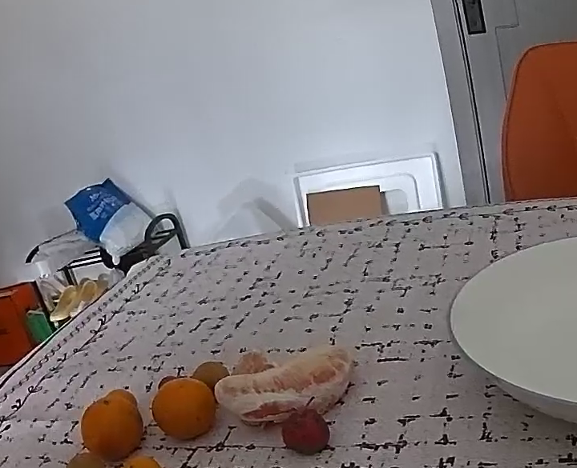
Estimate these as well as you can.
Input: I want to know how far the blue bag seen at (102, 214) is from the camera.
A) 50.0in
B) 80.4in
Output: B
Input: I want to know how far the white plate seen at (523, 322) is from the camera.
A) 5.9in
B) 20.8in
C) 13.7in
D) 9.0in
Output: C
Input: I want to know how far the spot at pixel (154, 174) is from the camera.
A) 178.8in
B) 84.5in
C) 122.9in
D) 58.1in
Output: B
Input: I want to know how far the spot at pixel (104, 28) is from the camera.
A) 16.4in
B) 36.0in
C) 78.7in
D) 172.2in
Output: C
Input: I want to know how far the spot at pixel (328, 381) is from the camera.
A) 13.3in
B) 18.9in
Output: A
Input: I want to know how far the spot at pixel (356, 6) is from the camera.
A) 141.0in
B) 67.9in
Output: B
